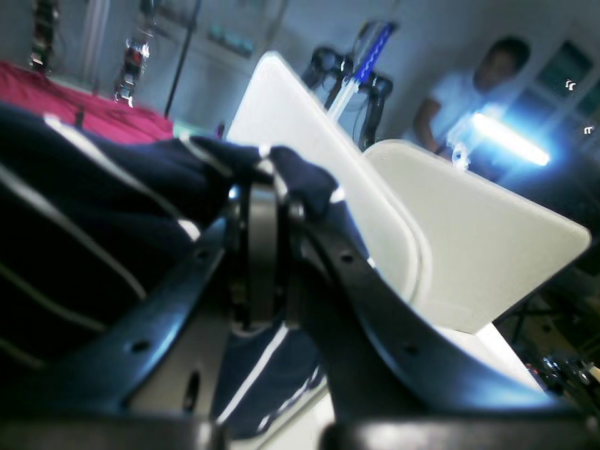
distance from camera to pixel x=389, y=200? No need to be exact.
approximately 36 cm
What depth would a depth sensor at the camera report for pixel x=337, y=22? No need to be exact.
approximately 213 cm
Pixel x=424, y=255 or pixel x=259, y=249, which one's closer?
pixel x=259, y=249
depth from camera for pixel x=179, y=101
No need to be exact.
approximately 219 cm
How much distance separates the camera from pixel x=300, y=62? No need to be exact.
approximately 220 cm
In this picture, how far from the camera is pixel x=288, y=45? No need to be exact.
approximately 215 cm
